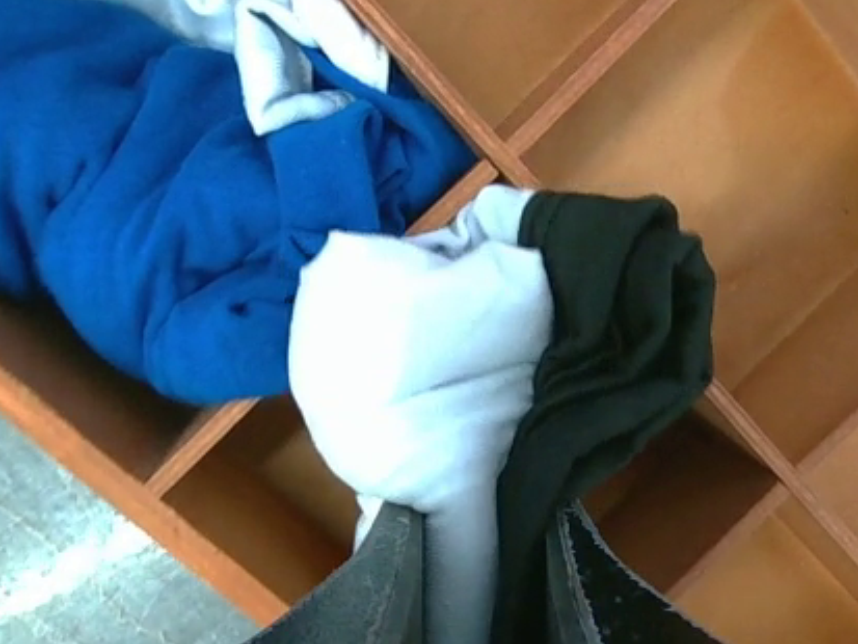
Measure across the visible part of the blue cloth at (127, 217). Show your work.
Actual size ≈ 5.5 cm
Opposite edges: (95, 348), (173, 35)
Apparent size = √((173 − 95)² + (348 − 35)²) = 323 px
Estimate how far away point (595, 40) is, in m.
0.146
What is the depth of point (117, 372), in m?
0.154
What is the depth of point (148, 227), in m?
0.124
